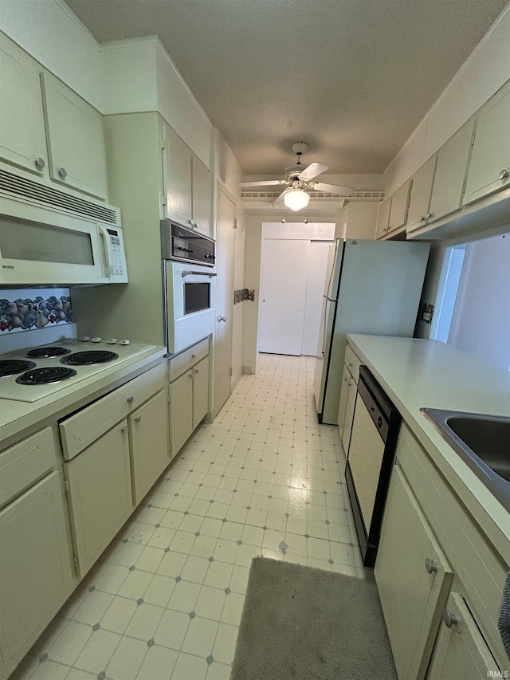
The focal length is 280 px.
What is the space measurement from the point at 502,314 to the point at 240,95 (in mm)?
2361

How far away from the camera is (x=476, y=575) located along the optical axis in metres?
0.60

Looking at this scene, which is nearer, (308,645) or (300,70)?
(308,645)

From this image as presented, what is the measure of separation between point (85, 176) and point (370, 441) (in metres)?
1.99

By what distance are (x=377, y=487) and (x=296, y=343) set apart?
3893 millimetres

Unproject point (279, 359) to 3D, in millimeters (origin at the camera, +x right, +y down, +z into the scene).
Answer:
(428, 351, 4895)

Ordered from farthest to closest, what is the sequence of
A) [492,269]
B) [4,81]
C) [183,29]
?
[492,269] > [183,29] > [4,81]

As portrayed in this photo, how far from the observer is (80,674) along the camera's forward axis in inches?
38.3

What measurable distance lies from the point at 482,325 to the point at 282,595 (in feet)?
7.30

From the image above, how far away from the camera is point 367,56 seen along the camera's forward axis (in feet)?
4.90

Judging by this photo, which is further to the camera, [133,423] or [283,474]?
[283,474]

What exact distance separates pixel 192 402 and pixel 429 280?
2297 millimetres

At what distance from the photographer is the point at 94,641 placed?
3.49ft

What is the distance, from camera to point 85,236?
141 centimetres

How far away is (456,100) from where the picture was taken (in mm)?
1570

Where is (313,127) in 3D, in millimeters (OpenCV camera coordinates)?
(466, -1687, 2211)

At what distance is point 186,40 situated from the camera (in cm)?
144

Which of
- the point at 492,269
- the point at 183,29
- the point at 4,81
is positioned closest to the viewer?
the point at 4,81

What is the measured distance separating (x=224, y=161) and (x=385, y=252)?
165 cm

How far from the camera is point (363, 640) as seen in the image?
3.60ft

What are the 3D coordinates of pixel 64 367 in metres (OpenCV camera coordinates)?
(-0.86, 0.12, 1.25)

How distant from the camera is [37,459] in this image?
2.97ft
